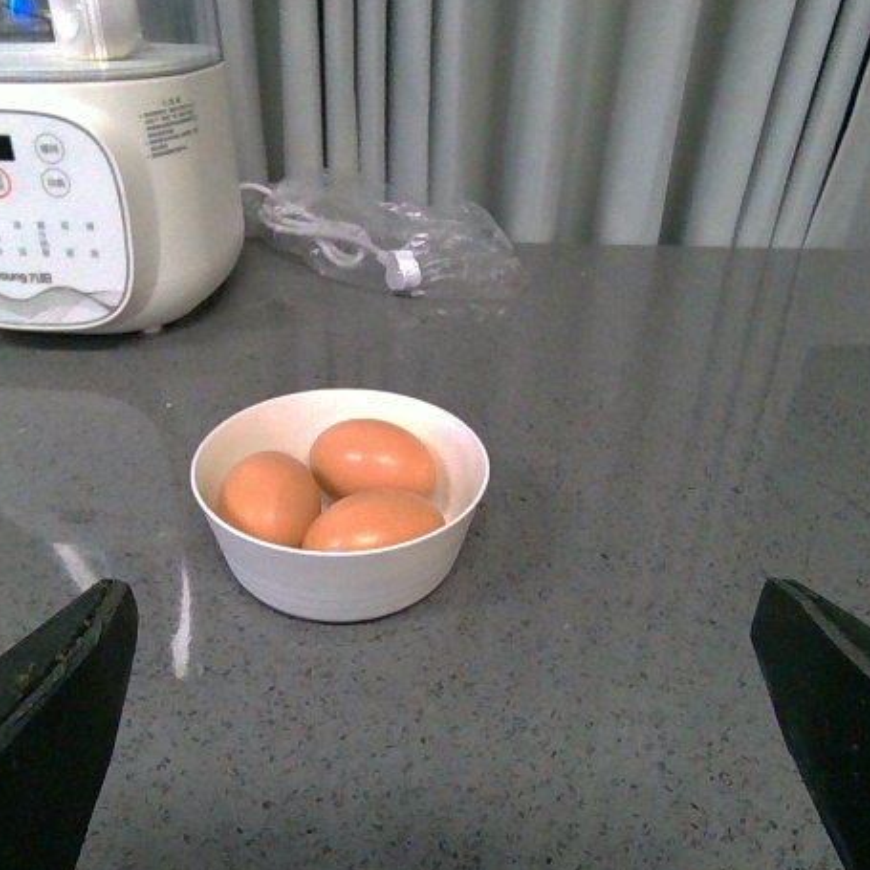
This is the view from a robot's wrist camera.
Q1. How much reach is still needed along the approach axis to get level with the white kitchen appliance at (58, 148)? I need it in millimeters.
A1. 370 mm

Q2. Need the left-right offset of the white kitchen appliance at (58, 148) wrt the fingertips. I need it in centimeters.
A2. left: 18.3 cm

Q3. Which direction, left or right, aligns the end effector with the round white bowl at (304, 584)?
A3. left

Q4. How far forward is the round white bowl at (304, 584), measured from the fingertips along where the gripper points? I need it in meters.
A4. 0.132 m

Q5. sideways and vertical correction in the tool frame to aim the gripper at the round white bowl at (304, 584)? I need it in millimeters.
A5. left: 31 mm; down: 114 mm

